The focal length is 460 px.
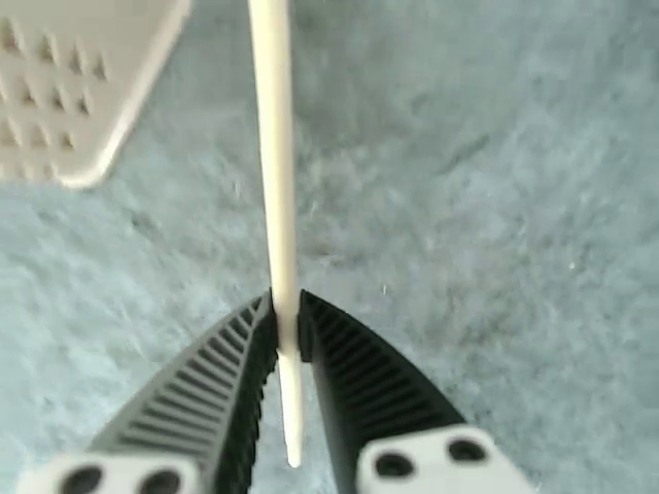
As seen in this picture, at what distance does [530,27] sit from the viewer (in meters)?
0.182

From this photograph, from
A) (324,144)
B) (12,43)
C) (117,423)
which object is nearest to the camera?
(117,423)

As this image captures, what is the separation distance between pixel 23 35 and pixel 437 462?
0.166 meters

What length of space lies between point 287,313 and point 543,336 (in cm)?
13.6

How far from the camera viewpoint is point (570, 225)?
0.647 ft

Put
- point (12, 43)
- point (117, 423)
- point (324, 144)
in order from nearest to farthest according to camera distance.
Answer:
point (117, 423) < point (12, 43) < point (324, 144)

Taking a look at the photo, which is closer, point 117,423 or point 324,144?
point 117,423

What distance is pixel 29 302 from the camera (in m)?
0.251

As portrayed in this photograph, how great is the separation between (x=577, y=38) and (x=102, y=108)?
0.632ft

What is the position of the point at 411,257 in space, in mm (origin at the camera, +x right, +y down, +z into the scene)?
(37, 3, 208)

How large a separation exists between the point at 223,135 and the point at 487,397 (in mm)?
171

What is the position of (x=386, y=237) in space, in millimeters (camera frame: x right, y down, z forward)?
(26, -6, 208)

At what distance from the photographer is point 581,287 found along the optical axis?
0.664 feet

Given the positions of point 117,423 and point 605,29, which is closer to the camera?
point 117,423

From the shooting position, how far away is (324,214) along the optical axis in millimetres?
209

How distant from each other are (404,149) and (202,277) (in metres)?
0.114

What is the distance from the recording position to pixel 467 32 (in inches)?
7.26

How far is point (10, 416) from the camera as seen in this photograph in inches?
10.55

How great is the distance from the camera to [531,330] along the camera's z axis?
0.209 m

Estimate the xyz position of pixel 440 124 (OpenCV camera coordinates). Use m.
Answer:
(0.046, -0.053, 0.194)

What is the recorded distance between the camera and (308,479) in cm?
23.8

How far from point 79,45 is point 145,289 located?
0.384ft
